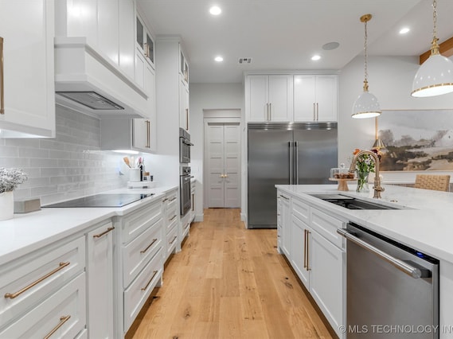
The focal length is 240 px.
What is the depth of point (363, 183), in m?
2.27
